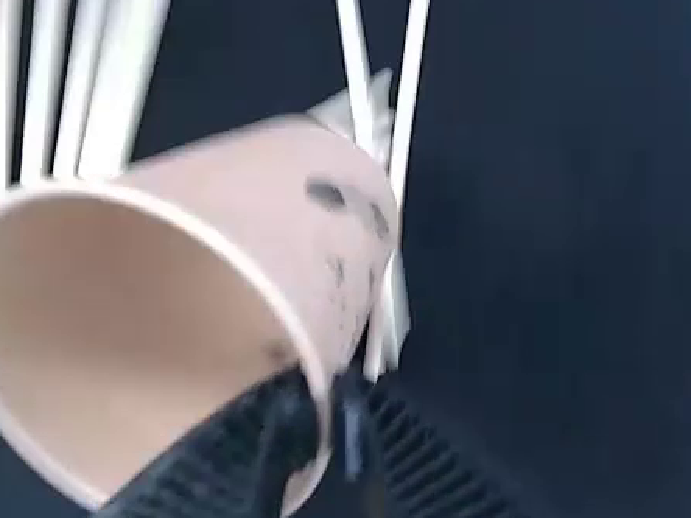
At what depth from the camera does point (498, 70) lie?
0.903ft

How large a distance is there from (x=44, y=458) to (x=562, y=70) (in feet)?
0.756

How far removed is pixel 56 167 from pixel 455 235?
5.51 inches

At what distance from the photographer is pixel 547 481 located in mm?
263

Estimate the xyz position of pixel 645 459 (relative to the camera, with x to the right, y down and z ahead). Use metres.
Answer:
(0.119, 0.080, 0.274)

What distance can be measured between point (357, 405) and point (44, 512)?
156mm

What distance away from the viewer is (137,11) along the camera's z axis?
0.249 metres

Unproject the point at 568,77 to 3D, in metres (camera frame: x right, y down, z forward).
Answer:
(0.089, -0.072, 0.282)

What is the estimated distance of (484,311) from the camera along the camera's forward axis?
0.868 ft

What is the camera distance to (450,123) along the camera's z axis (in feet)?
0.882

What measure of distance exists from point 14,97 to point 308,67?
0.323ft

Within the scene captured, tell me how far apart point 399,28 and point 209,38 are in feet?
0.229

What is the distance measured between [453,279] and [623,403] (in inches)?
3.38

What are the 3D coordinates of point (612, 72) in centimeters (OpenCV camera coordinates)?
(10.8, -7.6, 28.6)

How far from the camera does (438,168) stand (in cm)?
26.6

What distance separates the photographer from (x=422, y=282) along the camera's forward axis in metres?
0.261

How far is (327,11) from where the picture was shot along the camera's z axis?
10.39 inches

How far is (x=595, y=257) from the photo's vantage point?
0.907ft
